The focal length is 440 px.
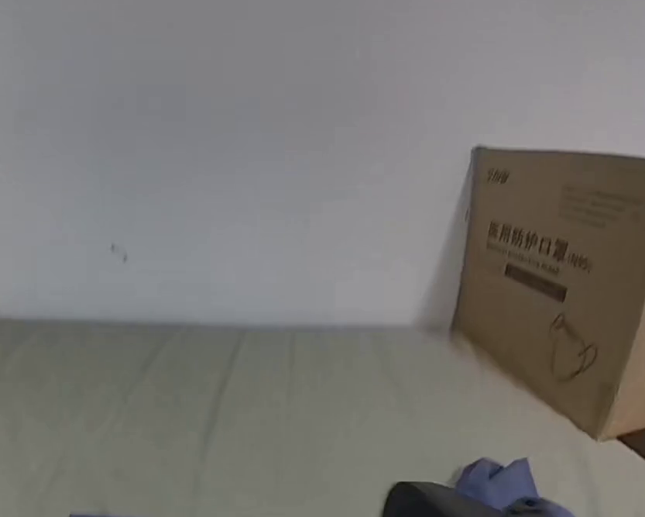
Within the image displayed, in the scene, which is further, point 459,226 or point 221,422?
point 459,226

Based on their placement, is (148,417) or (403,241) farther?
(403,241)

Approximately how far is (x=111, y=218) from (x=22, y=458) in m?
0.638

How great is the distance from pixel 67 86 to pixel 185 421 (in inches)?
31.26

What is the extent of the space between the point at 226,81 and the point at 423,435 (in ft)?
2.747

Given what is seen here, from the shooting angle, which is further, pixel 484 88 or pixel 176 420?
pixel 484 88

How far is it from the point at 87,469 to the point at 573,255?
3.068 feet

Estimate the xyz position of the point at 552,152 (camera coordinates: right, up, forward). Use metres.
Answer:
(0.519, 0.229, 0.899)

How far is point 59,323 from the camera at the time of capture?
35.60 inches

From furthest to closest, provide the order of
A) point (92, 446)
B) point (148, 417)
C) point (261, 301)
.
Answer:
point (261, 301), point (148, 417), point (92, 446)

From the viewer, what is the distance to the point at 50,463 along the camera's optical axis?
44.7 cm

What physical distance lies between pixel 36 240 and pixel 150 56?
0.528 metres

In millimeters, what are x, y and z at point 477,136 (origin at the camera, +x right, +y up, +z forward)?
(443, 333, 1179)

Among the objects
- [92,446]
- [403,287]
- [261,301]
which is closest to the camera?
[92,446]

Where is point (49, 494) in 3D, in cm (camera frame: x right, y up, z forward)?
(-30.4, -28.2, 39.4)

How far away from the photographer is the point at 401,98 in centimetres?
109.4

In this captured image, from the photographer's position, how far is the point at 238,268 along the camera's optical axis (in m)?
1.063

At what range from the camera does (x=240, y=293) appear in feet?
3.533

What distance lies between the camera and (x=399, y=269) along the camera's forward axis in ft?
3.915

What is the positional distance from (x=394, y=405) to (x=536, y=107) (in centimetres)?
98.7

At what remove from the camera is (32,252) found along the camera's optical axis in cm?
90.1

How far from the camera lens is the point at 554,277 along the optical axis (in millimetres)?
889

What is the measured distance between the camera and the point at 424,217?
46.56 inches
